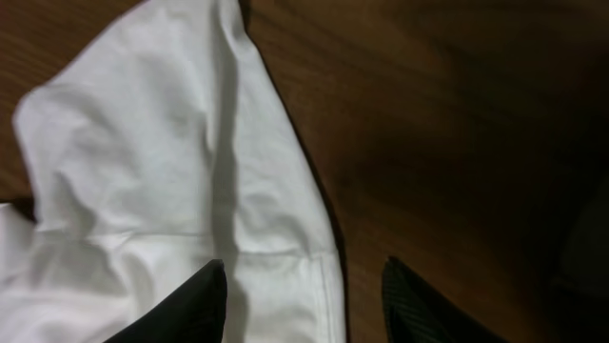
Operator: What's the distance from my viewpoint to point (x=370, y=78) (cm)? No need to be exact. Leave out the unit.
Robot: 19
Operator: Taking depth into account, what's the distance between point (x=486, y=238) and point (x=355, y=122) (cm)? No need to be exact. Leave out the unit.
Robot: 10
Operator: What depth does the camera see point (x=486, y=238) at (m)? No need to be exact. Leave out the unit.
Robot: 0.18
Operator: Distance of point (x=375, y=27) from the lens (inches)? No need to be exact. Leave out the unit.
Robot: 8
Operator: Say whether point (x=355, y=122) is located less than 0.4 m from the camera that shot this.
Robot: Yes.
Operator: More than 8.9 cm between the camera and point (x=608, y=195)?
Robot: Yes.
